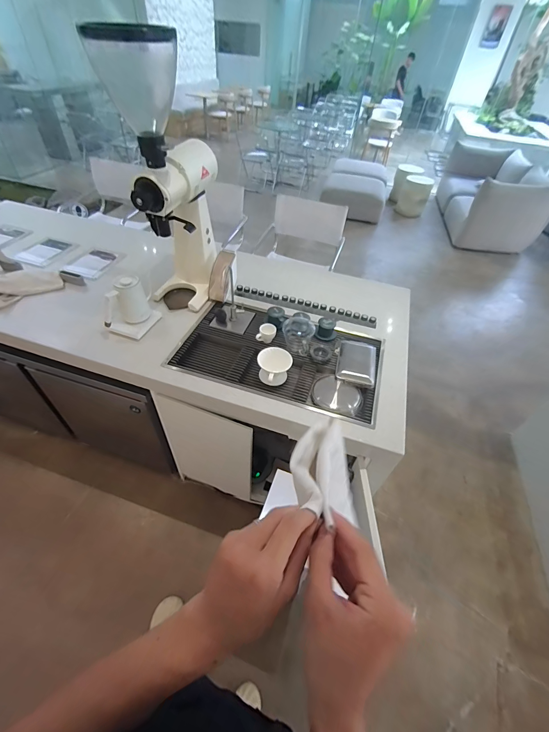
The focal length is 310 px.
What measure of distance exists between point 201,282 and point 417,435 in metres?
1.513

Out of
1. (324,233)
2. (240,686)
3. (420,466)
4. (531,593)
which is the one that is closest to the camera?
(240,686)

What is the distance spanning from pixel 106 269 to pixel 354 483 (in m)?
1.405

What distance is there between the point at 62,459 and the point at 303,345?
1.673 metres

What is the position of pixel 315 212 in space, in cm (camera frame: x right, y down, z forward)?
(25.5, -95.9, 194.7)

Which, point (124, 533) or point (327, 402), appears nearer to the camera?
point (327, 402)

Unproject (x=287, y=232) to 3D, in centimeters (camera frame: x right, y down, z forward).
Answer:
(9.0, -89.0, 207.5)

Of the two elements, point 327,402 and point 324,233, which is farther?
point 324,233

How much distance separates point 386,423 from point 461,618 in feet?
3.270

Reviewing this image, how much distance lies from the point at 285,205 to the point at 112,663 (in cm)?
213.7

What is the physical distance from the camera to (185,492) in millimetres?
1640

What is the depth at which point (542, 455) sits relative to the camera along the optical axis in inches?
69.99

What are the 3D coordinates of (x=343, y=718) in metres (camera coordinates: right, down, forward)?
(0.053, 0.268, 0.237)

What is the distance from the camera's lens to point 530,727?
1.099 meters

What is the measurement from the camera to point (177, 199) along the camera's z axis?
41.52 inches

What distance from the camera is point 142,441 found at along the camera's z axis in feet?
5.279

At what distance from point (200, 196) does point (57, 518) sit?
59.96 inches

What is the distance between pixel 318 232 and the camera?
2.016m

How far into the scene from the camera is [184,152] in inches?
40.37

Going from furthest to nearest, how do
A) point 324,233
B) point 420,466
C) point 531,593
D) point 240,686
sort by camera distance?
point 324,233, point 420,466, point 531,593, point 240,686

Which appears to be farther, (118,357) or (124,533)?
(124,533)

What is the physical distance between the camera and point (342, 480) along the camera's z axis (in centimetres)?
48.8

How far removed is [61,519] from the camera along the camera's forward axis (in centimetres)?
141.2
